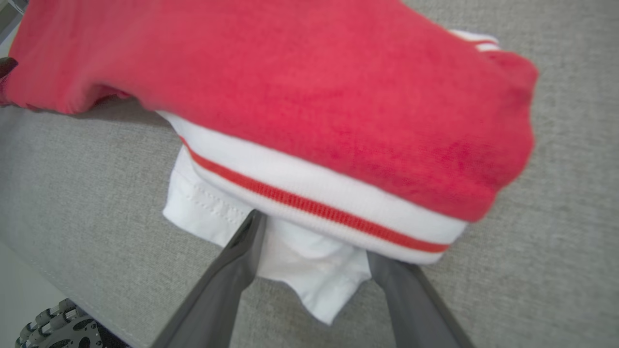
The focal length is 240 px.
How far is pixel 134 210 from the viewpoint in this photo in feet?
0.42

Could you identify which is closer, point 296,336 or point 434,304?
point 434,304

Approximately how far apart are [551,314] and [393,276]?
0.160ft

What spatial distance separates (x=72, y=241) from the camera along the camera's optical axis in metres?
0.14

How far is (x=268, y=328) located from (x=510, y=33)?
0.16 metres

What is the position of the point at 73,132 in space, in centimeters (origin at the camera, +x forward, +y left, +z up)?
(16.5, 16.9, 4.4)

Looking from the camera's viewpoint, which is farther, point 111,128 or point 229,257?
point 111,128

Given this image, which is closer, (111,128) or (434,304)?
(434,304)

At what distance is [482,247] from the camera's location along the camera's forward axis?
7.9 centimetres

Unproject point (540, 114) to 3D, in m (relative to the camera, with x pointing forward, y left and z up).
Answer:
(0.083, -0.083, 0.029)

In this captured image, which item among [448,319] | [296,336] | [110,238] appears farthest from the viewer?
[110,238]

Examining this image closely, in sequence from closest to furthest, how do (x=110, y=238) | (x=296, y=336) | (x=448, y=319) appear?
1. (x=448, y=319)
2. (x=296, y=336)
3. (x=110, y=238)

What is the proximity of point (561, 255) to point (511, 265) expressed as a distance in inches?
0.59

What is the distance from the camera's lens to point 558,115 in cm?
8.1

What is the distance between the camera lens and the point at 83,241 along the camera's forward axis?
133mm

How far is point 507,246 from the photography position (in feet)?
0.25

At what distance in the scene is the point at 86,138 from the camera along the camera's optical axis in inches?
6.19

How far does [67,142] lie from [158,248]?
0.409 ft

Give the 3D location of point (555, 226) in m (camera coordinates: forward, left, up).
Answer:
(0.074, -0.079, -0.010)

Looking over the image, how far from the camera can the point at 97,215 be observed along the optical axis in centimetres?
13.5

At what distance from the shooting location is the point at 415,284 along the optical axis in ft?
0.23

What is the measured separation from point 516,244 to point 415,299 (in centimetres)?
4.1
